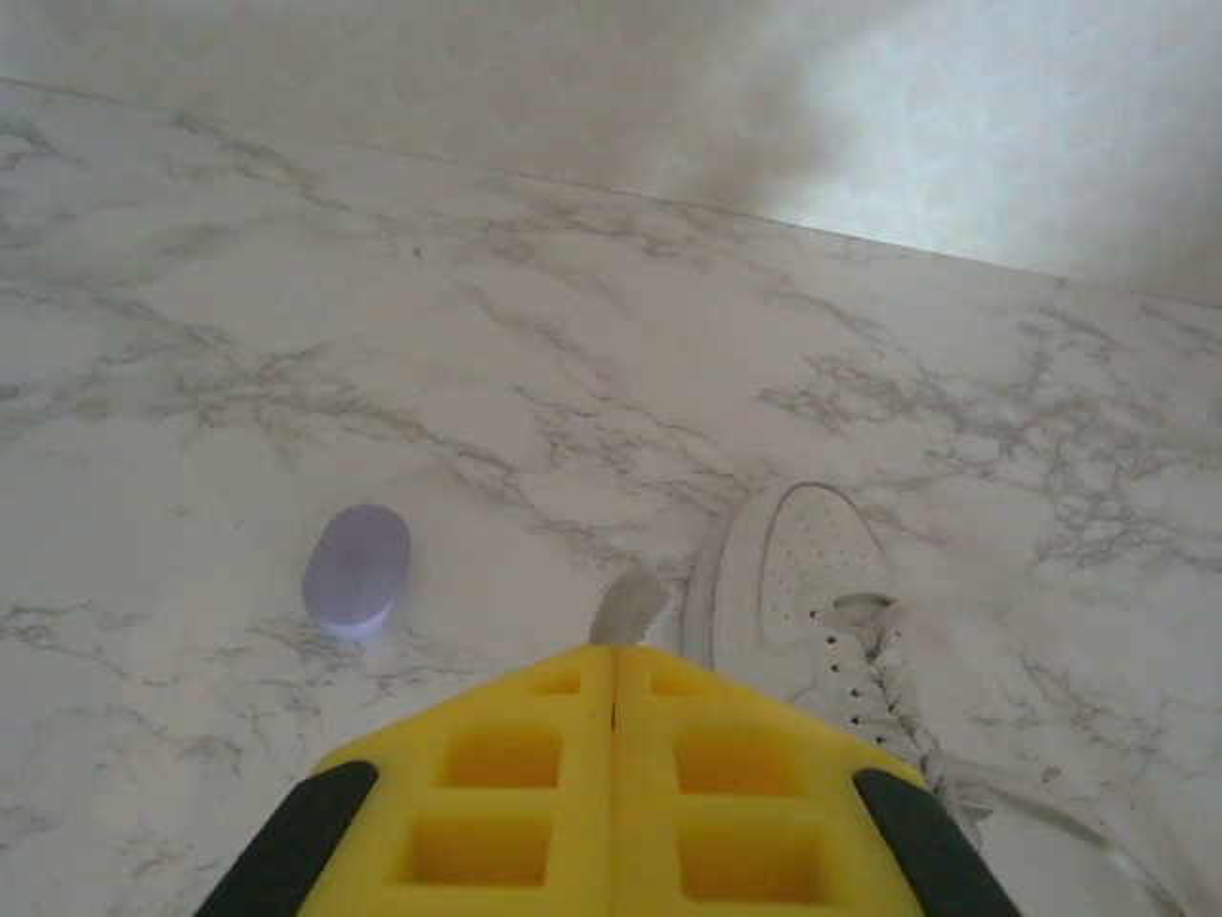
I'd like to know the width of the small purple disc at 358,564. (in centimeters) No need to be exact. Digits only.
4
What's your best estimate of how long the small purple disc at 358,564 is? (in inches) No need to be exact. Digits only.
2
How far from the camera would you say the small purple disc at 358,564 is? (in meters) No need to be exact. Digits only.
0.33
